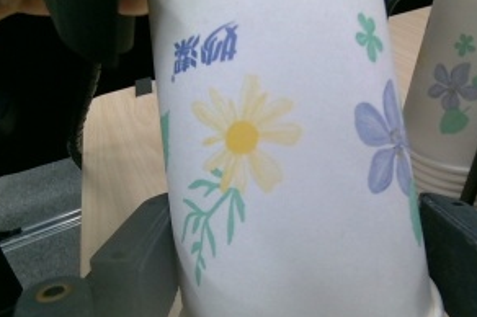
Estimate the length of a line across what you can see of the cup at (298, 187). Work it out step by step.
Physical size ≈ 4.4 cm
Edges: (171, 198), (410, 178)
Apparent size = √((410 − 171)² + (198 − 178)²) = 240 px
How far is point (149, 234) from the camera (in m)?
0.07
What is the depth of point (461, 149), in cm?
16.7
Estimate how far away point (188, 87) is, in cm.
6.0
